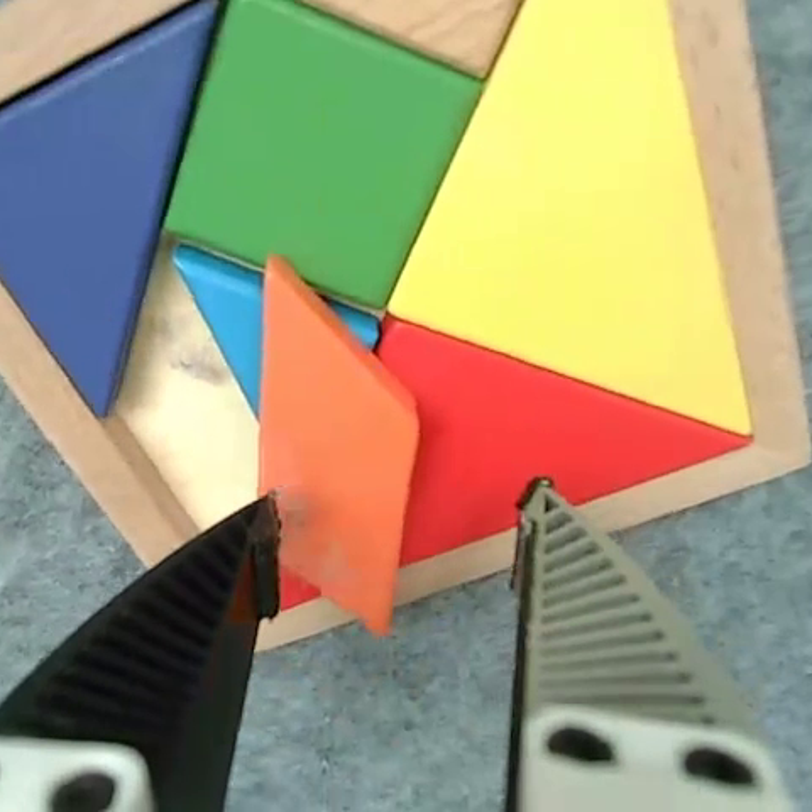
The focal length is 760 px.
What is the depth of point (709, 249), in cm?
11.6
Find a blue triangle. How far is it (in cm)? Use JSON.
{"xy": [56, 178], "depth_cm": 11.1}
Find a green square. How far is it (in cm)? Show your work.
Location: (327, 131)
Opposite edges: (199, 105), (434, 191)
Size in the image = √((434 - 199)² + (191 - 105)²) = 250 px
Real size ≈ 3.5 cm
Depth = focal length × real size / size in the image = 760 × 3.5 / 250 = 10.6 cm
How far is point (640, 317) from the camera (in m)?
0.121
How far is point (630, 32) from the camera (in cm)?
10.1
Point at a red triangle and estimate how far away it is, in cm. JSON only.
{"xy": [503, 422], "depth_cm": 13.0}
